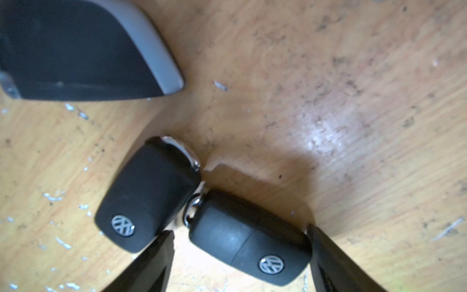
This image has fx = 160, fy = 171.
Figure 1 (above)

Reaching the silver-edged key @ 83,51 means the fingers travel 0.05 m left, 0.09 m up and 0.00 m forward.
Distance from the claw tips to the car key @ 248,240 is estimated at 0.02 m.
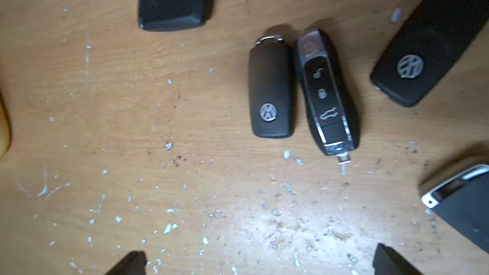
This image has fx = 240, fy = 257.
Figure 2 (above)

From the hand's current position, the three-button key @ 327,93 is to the right.
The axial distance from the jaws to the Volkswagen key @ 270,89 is 0.10 m.
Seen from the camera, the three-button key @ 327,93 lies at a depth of 0.15 m.
